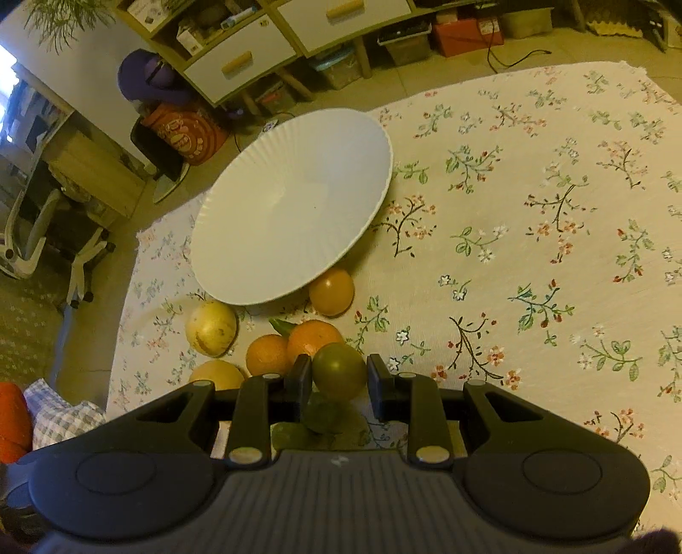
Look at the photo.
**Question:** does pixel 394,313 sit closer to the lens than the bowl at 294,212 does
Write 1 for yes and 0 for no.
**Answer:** 1

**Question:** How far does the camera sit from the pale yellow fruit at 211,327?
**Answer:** 25.1 cm

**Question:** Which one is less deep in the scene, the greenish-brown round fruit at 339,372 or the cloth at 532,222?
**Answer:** The greenish-brown round fruit

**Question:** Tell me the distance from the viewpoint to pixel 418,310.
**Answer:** 20.0 cm

